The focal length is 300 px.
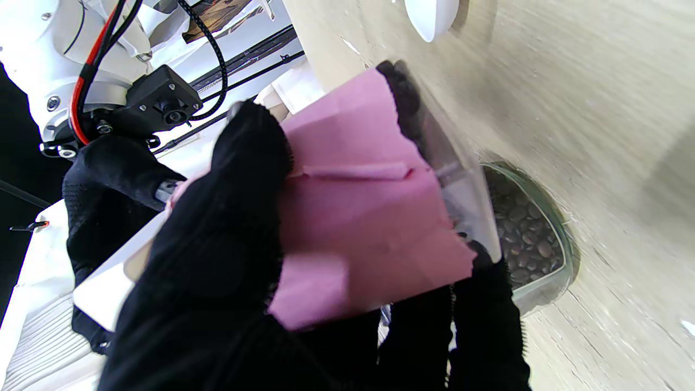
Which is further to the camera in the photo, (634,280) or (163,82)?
(163,82)

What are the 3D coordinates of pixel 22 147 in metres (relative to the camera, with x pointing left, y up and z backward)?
(2.698, 0.454, -2.499)

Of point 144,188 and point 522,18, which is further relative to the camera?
point 144,188

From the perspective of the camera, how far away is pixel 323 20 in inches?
20.52

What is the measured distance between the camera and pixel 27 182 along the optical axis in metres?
2.590

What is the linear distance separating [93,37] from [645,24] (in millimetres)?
314

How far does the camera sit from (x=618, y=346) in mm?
197

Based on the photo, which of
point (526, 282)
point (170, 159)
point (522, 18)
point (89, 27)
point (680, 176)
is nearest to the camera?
point (680, 176)

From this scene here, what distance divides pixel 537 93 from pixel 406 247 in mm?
135

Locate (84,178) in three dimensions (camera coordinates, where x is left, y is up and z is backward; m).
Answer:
(0.159, 0.014, -0.185)

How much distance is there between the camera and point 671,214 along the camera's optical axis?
0.396 feet

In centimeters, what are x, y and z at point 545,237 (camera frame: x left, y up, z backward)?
(-13.0, -2.2, -18.2)

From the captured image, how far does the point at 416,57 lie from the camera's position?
0.896 ft

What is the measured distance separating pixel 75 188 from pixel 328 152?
0.186 meters

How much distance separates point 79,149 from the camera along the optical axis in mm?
202

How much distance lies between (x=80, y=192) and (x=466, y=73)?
26.8cm

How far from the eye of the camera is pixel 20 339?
2.547 feet

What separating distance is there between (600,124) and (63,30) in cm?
33.4

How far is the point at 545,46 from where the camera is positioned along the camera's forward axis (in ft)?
0.454

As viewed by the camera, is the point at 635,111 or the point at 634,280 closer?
the point at 635,111

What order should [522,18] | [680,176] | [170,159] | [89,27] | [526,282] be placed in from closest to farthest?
[680,176] < [522,18] < [526,282] < [89,27] < [170,159]

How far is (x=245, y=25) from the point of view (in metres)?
2.826

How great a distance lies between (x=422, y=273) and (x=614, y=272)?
0.515 ft
